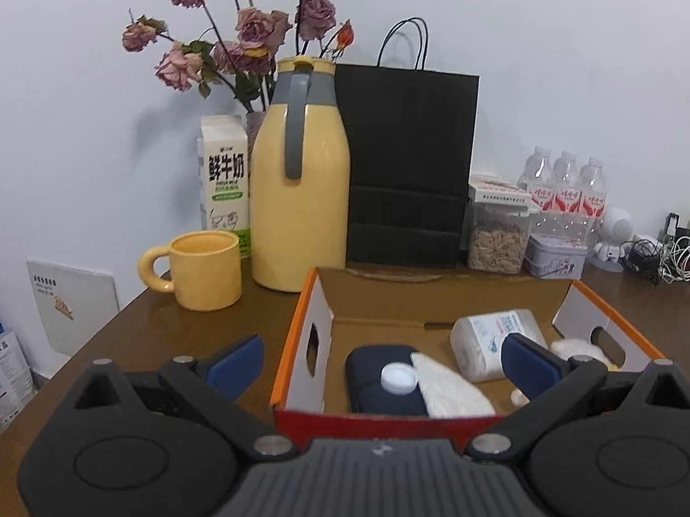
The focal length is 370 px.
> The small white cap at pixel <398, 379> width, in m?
0.030 m.
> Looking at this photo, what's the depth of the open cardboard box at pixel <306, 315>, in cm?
31.8 cm.
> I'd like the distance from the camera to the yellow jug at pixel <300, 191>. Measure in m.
0.453 m.
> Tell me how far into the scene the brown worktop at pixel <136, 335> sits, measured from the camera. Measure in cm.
34.8 cm.
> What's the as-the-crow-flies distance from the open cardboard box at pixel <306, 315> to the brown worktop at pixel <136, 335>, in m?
0.219 m.
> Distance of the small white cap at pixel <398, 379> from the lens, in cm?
27.7 cm.
